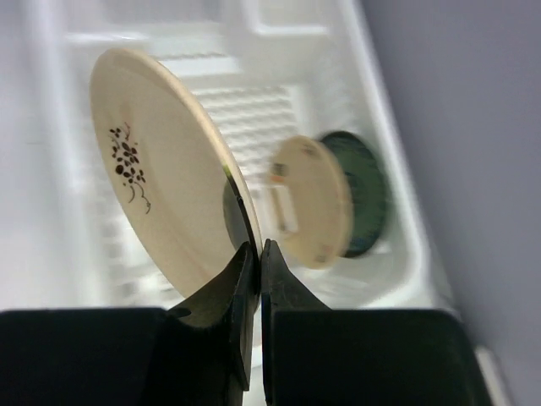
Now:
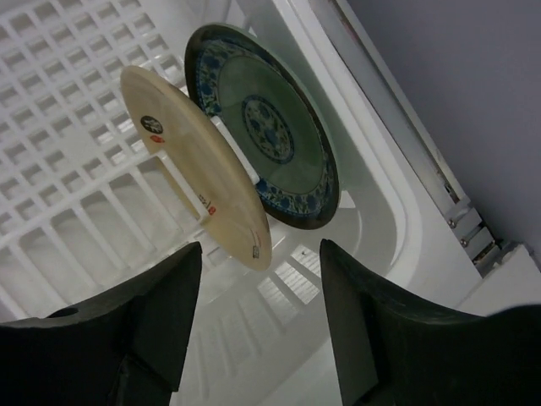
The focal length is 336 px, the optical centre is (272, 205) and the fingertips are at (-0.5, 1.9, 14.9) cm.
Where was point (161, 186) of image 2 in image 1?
[260, 208]
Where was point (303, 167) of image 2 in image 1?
[364, 220]
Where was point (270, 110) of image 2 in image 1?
[359, 183]
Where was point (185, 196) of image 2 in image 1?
[282, 216]
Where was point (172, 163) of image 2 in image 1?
[288, 194]
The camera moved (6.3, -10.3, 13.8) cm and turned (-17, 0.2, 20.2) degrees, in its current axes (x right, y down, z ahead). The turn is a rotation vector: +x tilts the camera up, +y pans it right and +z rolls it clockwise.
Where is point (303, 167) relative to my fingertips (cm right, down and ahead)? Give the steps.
Same point in image 1: (364, 220)
Lens distortion: small
Corrected for the turn = (364, 220) rotated by (17, -0.2, -20.2) degrees = (348, 86)
Parallax in y = 86 - 167 = -81 px
Pixels from centre = 86 - 205 = -119 px
Depth = (focal length · move down - pixels from centre · move ahead) / parallax = (336 · (-10.3) - (-119) · 13.8) / (-81) = (-3460.8 - (-1642.2)) / (-81) = -1818.6 / (-81) = 22.5 cm
Right of the camera = (x - centre x) · depth / focal length = (303 - 272) · 22.5 / 336 = 2.1 cm
Down from the camera = (y - centre y) · depth / focal length = (167 - 205) · 22.5 / 336 = -2.5 cm
Offset = (right, down, depth) - fingertips = (2.1, -2.5, 22.5) - (-0.5, 1.9, 14.9) = (2.6, -4.4, 7.6) cm
Between the fingers? no
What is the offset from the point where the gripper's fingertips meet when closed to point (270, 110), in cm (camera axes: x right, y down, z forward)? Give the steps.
Same point in image 1: (359, 183)
Lens distortion: small
Corrected for the turn = (359, 183) rotated by (17, -0.2, -20.2) degrees = (332, 48)
Parallax in x = 332 - 270 = 62 px
Pixels from centre = 332 - 272 = 60 px
Depth = (focal length · move right - pixels from centre · move ahead) / parallax = (336 · 6.3 - 60 · 13.8) / 62 = (2116.8 - 828) / 62 = 1288.8 / 62 = 20.8 cm
Right of the camera = (x - centre x) · depth / focal length = (270 - 272) · 20.8 / 336 = -0.1 cm
Down from the camera = (y - centre y) · depth / focal length = (110 - 205) · 20.8 / 336 = -5.9 cm
Offset = (right, down, depth) - fingertips = (-0.1, -5.9, 20.8) - (-0.5, 1.9, 14.9) = (0.4, -7.8, 5.9) cm
Between the fingers? no
